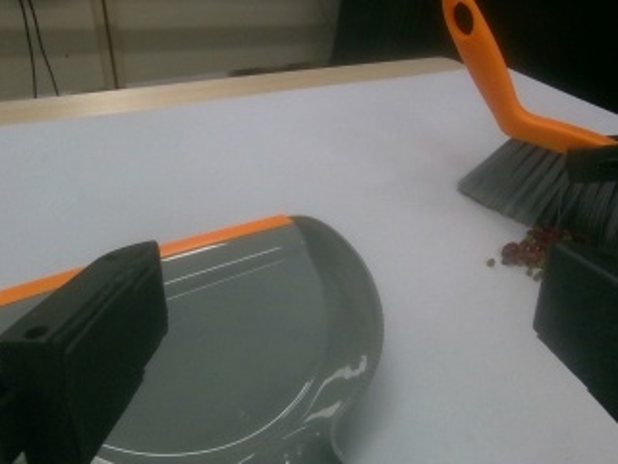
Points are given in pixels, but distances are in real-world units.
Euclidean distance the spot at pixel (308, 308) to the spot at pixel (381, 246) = 7.7 centimetres
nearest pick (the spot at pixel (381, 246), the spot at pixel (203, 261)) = the spot at pixel (203, 261)
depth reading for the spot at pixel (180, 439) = 16.7 centimetres
